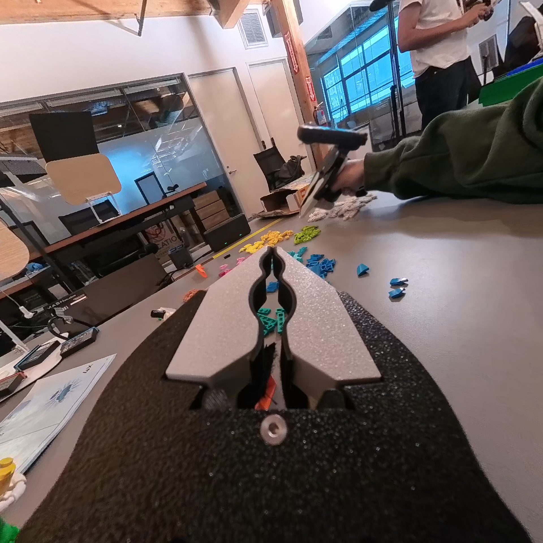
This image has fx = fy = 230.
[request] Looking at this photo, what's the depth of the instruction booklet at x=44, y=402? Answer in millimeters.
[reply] About 287 mm.
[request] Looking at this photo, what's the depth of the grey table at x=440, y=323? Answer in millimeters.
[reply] About 183 mm.
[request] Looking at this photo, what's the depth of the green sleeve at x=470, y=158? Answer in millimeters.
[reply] About 315 mm.
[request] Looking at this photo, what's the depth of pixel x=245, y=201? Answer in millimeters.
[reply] About 4468 mm.
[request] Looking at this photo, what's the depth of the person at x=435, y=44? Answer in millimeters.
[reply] About 1492 mm.
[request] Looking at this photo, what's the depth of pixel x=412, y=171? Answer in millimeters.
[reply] About 378 mm.
